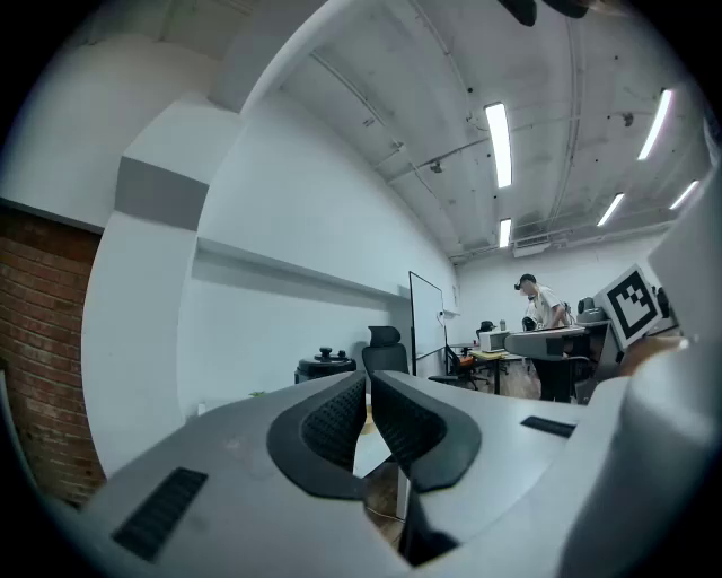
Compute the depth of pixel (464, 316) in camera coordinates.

around 169.8in

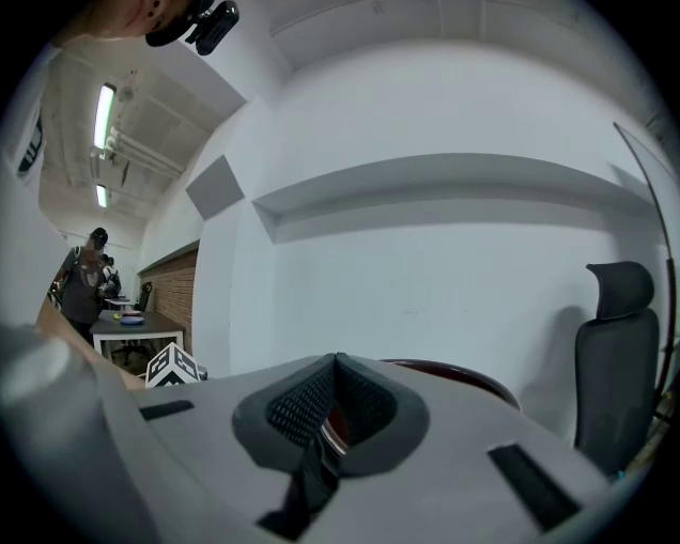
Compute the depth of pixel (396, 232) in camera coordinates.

around 20.8in

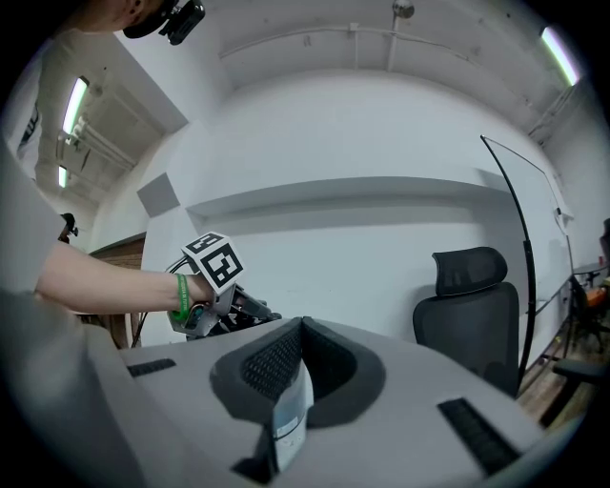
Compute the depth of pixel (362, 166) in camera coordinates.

around 20.7in

